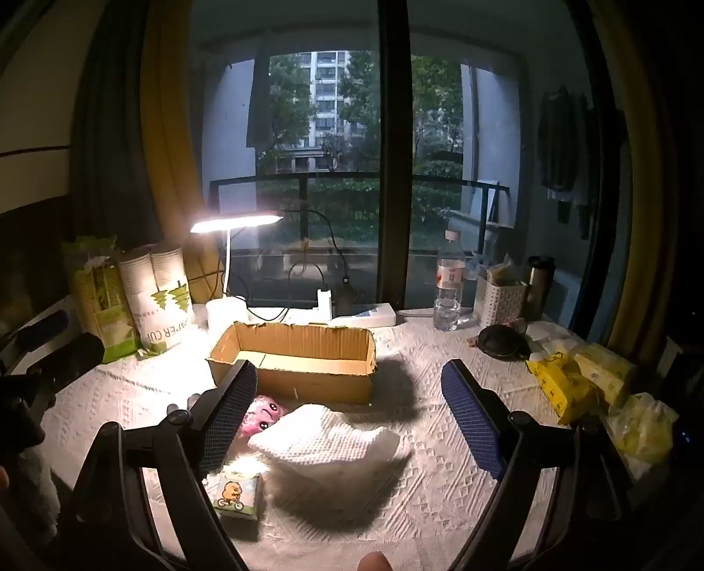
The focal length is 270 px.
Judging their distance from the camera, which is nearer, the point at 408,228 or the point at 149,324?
the point at 149,324

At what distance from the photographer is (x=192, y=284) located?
0.630m

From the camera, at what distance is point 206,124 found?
0.580m

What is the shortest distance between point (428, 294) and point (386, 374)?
385mm

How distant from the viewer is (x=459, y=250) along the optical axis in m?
0.541

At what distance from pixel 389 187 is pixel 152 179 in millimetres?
578

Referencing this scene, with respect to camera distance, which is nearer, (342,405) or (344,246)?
(342,405)

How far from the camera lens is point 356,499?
236 millimetres

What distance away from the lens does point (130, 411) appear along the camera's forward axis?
29.8cm

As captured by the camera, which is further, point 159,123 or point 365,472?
point 159,123

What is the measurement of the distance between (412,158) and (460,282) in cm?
32.3

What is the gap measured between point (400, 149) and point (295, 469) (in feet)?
2.180

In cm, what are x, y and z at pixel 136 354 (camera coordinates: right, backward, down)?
(-46.5, -43.6, 14.9)

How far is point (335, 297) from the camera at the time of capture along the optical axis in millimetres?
589

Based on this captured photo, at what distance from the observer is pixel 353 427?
34.5cm

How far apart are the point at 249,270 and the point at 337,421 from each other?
514 mm

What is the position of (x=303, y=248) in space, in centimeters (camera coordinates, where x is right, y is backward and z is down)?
(-13.2, -72.4, -10.1)

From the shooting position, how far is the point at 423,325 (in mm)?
616

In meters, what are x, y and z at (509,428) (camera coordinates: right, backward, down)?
(0.051, -0.068, 0.046)

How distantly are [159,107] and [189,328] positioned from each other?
521 mm

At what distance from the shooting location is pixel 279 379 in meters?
0.368

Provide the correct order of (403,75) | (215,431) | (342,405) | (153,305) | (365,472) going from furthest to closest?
1. (403,75)
2. (153,305)
3. (342,405)
4. (365,472)
5. (215,431)

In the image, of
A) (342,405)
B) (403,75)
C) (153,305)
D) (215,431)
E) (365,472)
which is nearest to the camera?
(215,431)
